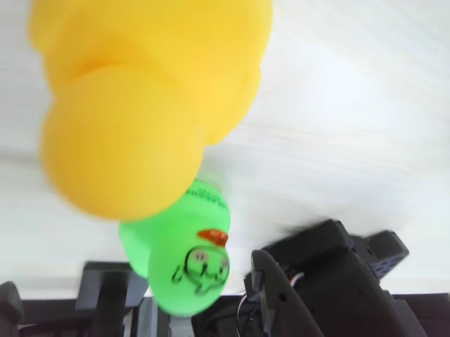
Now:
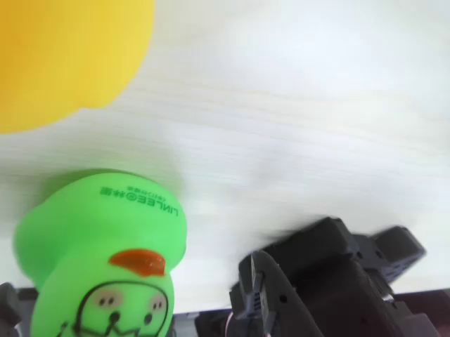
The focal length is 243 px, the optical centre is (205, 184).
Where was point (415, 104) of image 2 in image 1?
[407, 146]
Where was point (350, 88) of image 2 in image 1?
[352, 134]
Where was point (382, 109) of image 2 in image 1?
[378, 149]
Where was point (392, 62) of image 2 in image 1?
[388, 114]
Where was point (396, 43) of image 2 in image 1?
[392, 100]
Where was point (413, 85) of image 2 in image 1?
[406, 131]
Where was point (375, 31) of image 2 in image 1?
[375, 92]
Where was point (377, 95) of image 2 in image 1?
[375, 139]
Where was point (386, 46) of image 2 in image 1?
[383, 102]
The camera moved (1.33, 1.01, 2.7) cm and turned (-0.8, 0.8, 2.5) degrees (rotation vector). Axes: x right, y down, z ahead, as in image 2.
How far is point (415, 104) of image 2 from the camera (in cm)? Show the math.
In image 1: (407, 146)
Lens distortion: small
Without the rotation = (407, 146) rotated by (0.8, -0.8, -2.5) degrees = (400, 134)
Disparity in y = 134 - 104 = 30 px
Pixels from centre = 134 - 184 = -50 px
Depth = (focal length * move down - pixels from centre * move ahead) / disparity = (243 * 1.01 - (-50) * 2.7) / 30 = (245.43 - (-135)) / 30 = 380.43 / 30 = 12.7 cm
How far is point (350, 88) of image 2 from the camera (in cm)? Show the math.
In image 1: (352, 134)
Lens distortion: small
Without the rotation = (352, 134) rotated by (0.8, -0.8, -2.5) degrees = (345, 125)
Disparity in y = 125 - 88 = 37 px
Pixels from centre = 125 - 184 = -59 px
Depth = (focal length * move down - pixels from centre * move ahead) / disparity = (243 * 1.01 - (-59) * 2.7) / 37 = (245.43 - (-159.3)) / 37 = 404.73 / 37 = 10.9 cm
